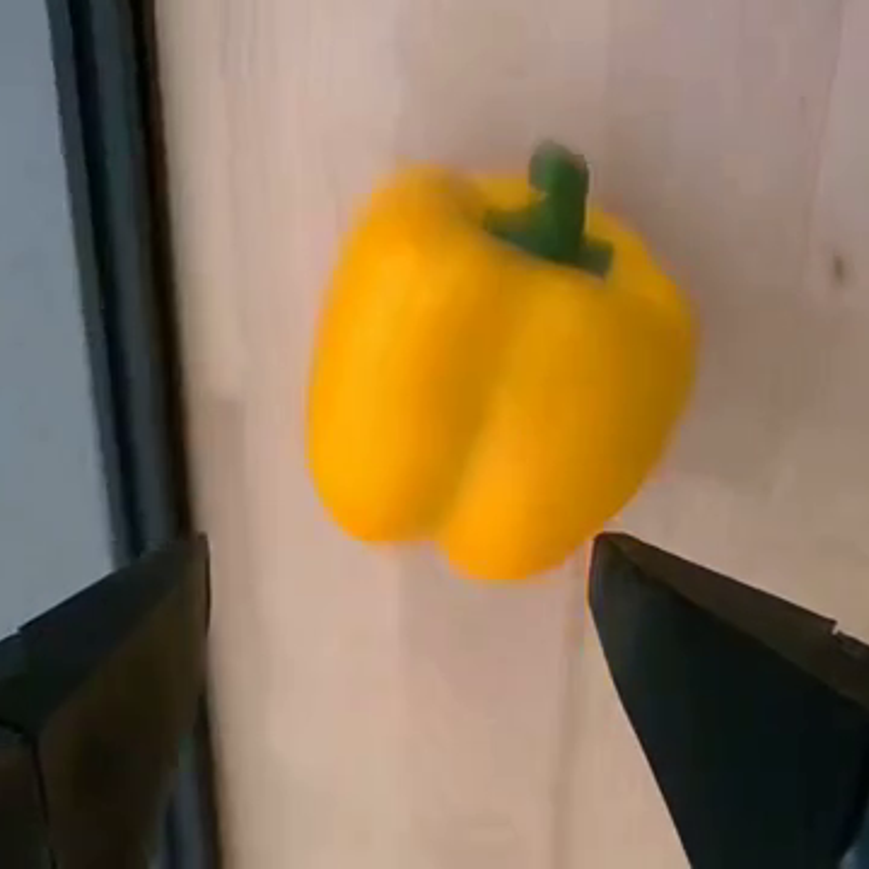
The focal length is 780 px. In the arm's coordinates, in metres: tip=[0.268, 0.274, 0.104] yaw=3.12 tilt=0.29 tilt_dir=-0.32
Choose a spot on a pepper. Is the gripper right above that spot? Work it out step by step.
Pepper: at (498, 375)
Going straight down, the gripper lands at: (454, 489)
Offset right in the image: about 0.008 m
Offset up in the image: about 0.023 m
Image right, in the arm's axes = (cos(yaw), sin(yaw)) = (cos(3.12), sin(3.12)) = (-1.000, 0.022)
Image up, in the arm's axes = (-sin(yaw), cos(yaw)) = (-0.022, -1.000)
Move = offset right * image right + offset up * image up = 0.008 * (-1.000, 0.022) + 0.023 * (-0.022, -1.000) = (-0.009, -0.023) m
Goal = tip + move = (0.268, 0.274) + (-0.009, -0.023) = (0.259, 0.251) m
Distance to move = sqrt((-0.009)^2 + (-0.023)^2) = 0.025 m
Lined up (within 0.02 m)? 0.025 >= 0.02, so no
